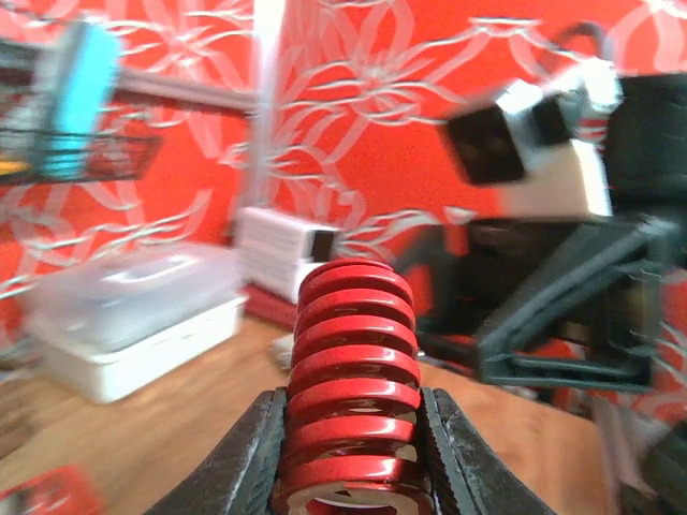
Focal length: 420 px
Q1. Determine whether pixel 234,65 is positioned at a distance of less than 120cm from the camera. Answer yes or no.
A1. yes

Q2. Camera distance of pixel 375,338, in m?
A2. 0.08m

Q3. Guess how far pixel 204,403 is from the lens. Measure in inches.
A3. 21in

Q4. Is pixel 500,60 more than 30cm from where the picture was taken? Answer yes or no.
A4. yes

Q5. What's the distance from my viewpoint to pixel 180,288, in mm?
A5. 571mm

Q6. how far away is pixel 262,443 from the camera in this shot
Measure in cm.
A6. 7cm

